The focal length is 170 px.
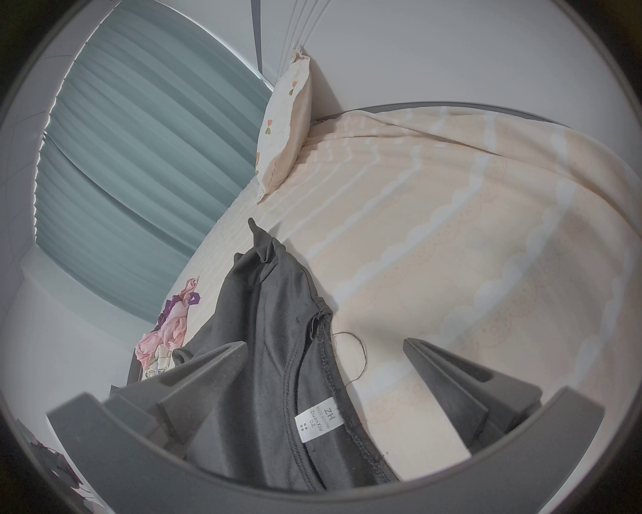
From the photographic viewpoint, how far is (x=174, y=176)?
107.4 cm

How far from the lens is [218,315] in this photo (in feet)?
0.68

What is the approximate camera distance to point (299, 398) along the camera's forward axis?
4.59 inches

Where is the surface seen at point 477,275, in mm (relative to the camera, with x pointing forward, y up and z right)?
(92, -12, 106)

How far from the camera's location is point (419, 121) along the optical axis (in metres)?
0.19

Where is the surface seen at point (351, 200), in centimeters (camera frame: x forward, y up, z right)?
(22.4, 7.5, 4.1)

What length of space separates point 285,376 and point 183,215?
1752 millimetres

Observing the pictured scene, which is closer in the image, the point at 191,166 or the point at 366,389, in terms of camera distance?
the point at 366,389

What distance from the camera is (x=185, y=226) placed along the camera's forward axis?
1360 mm

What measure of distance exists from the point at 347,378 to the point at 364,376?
0.01 metres

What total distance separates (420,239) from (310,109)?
0.52 m

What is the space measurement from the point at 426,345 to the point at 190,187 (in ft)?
5.63

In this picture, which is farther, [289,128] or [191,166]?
[191,166]

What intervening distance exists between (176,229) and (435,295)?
1932mm

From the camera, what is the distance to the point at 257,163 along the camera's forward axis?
1.590 ft

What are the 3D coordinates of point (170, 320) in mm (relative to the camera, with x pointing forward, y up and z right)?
(424, -199, -477)

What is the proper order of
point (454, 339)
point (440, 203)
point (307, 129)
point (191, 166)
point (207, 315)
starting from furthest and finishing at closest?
point (191, 166) > point (307, 129) > point (207, 315) > point (440, 203) > point (454, 339)

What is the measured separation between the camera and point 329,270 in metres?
0.18

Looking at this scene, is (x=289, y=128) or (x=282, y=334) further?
(x=289, y=128)

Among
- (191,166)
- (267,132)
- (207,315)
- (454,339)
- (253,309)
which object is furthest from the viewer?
(191,166)

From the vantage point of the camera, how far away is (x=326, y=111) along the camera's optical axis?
1.606 feet

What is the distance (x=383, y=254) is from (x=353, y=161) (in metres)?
0.21

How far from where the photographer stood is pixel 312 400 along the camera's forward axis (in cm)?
10.9
